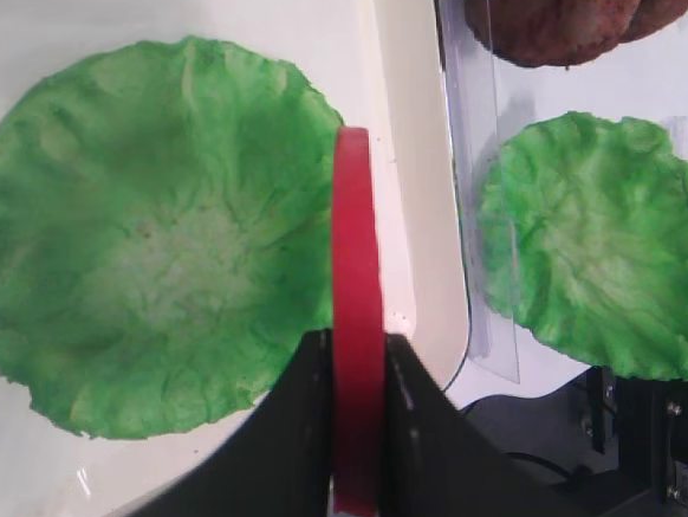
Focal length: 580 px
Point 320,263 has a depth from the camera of 0.20 metres.
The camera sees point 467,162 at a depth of 0.25 metres.
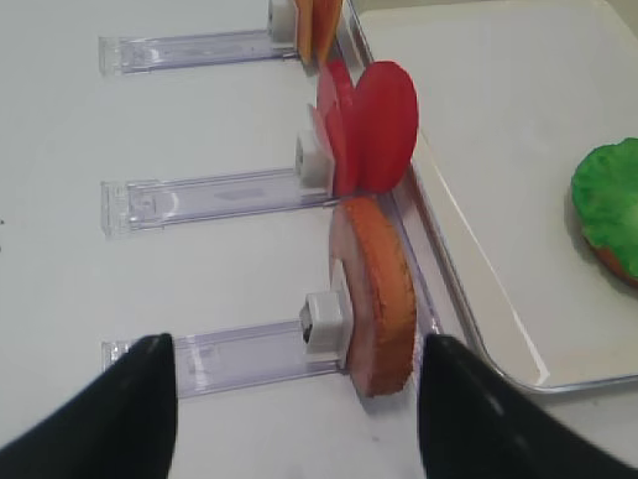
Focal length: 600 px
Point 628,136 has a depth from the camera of 0.45 metres.
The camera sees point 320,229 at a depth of 0.39 metres.
